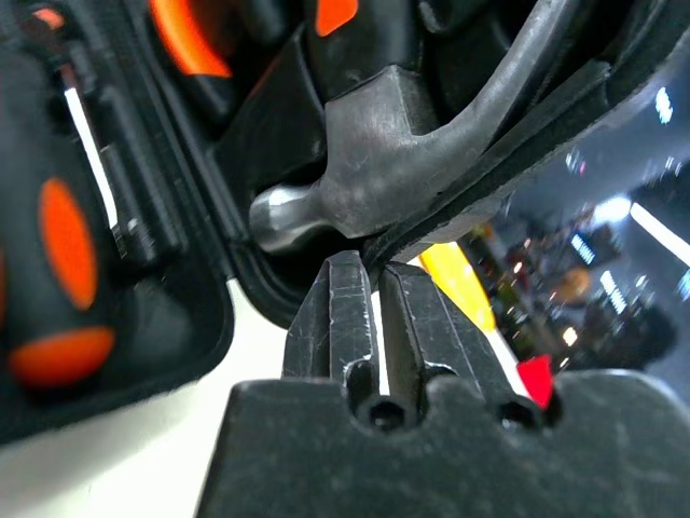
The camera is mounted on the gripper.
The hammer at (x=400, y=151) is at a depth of 10.3 centimeters.
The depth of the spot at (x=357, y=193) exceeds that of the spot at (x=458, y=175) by 2.0 centimeters.
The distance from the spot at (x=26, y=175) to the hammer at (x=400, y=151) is 9.4 centimeters.
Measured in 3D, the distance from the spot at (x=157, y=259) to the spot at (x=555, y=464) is 12.1 centimeters.
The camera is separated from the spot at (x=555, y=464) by 4.6 centimeters.
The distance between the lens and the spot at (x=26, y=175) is 10.7 centimeters.
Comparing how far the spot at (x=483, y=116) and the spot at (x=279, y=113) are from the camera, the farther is the spot at (x=279, y=113).
